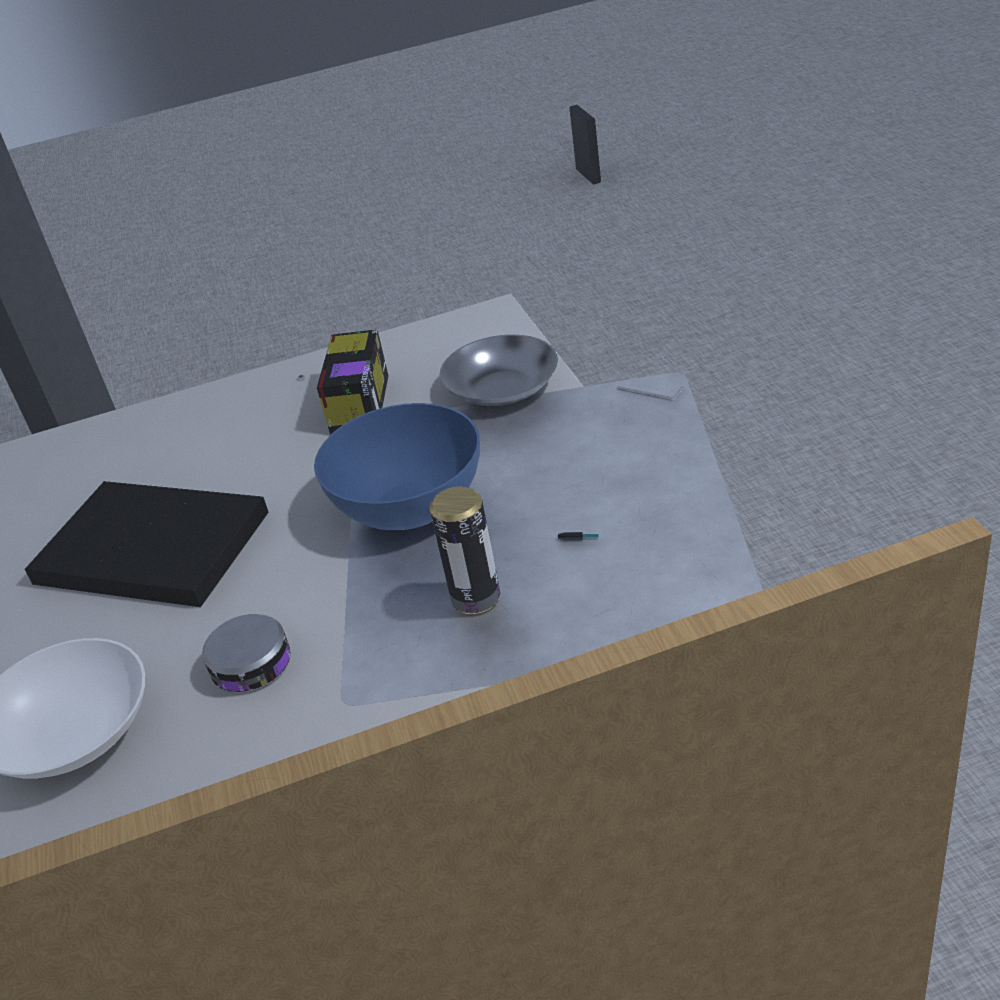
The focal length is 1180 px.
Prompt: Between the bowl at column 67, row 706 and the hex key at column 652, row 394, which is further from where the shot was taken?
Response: The hex key

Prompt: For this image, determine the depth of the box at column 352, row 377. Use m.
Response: 1.50m

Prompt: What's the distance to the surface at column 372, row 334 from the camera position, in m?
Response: 1.58m

